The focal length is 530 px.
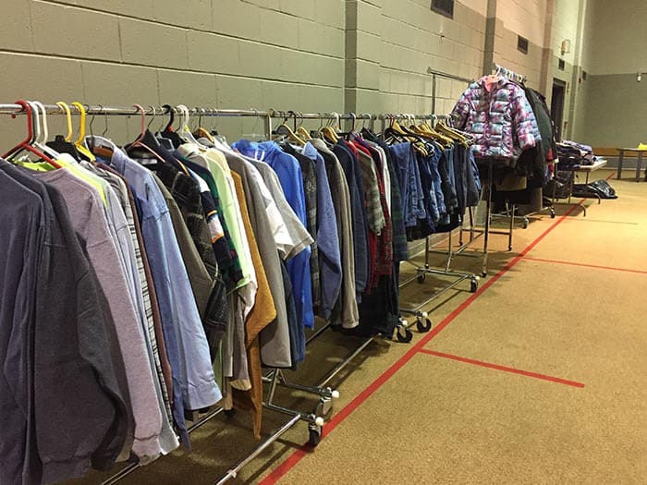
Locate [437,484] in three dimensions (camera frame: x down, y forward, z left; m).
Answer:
(0.96, 2.10, -0.45)

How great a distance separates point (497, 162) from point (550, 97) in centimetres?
594

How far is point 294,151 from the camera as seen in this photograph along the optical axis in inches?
85.8

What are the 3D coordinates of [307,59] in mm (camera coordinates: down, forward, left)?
(-1244, 3605, 110)

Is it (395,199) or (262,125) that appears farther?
(262,125)

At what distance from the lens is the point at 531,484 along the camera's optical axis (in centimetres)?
209

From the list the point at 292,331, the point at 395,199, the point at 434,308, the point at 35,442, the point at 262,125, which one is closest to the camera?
the point at 35,442

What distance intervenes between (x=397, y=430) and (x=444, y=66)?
4.15 metres

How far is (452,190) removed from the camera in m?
3.48

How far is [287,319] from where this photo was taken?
1.96 m

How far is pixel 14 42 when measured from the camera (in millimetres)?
2037

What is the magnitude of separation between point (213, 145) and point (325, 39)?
2089mm

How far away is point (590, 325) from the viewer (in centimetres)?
368

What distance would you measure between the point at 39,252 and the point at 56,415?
36 cm

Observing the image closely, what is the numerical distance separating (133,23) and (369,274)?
160 cm

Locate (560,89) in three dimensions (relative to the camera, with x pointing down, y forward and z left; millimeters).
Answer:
(-3119, 10781, -4820)

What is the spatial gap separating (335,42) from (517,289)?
8.12 feet

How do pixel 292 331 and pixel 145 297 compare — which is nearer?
pixel 145 297

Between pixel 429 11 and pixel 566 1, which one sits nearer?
pixel 429 11

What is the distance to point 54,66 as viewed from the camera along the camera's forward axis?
218 centimetres

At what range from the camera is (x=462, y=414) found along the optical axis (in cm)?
259

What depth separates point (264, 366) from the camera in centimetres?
196

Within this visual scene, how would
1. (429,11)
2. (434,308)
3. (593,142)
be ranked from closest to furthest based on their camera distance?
1. (434,308)
2. (429,11)
3. (593,142)
